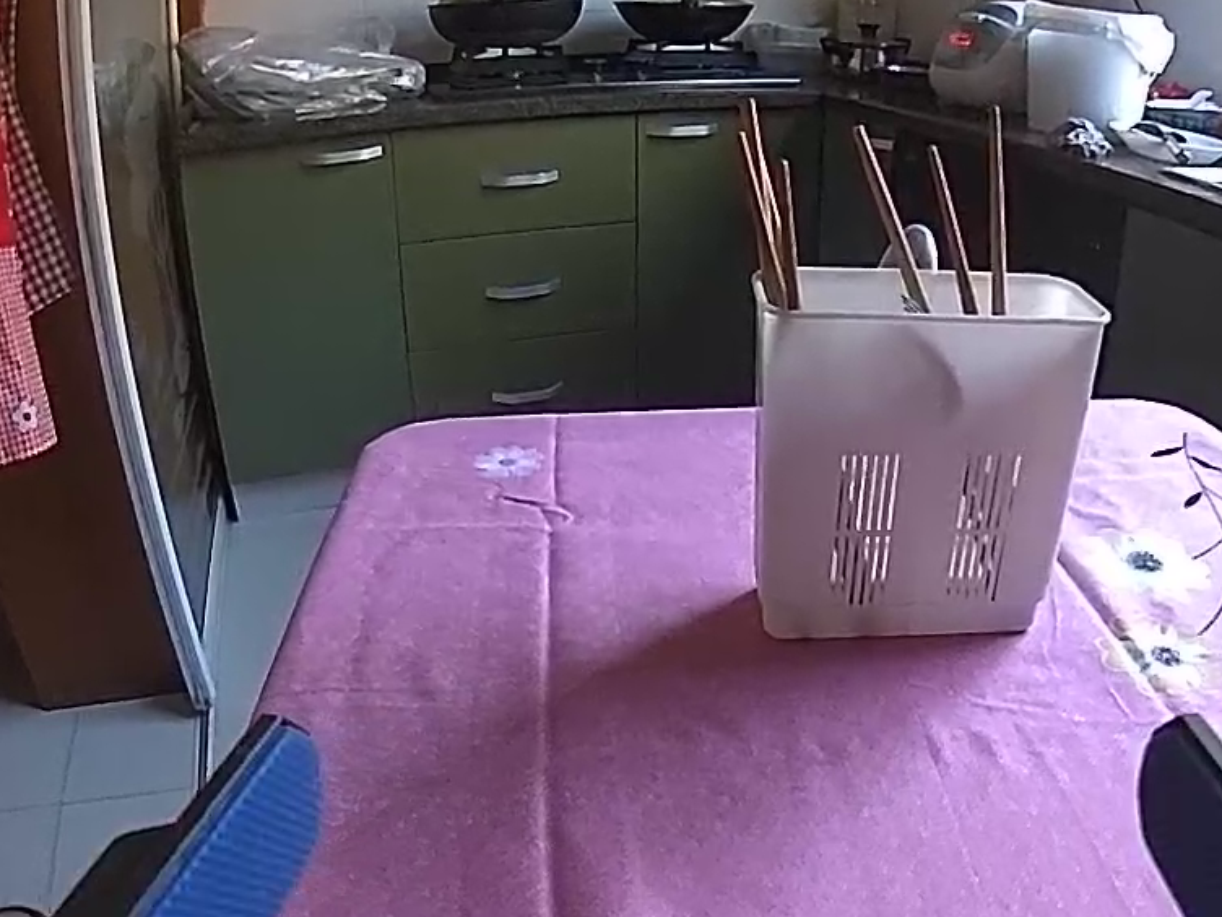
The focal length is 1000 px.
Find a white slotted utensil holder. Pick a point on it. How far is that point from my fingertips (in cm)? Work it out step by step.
Where the fingertips would meet: pixel (726, 711), depth ≈ 13.1 cm
White slotted utensil holder: pixel (925, 460), depth ≈ 41.2 cm
Ahead = object depth − fingertip depth = 41.2 − 13.1 = 28.1 cm
Right of the fingertips ≈ 8.3 cm
Down from the fingertips ≈ -3.1 cm
Total distance = √(ahead² + right² + down²) = √(28.1² + 8.3² + (-3.1)²) = 29.5 cm
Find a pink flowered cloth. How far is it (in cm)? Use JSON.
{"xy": [818, 849], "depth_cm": 34.1}
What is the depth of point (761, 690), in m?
0.42
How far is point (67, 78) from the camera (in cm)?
96.7
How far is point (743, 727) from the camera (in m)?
0.40
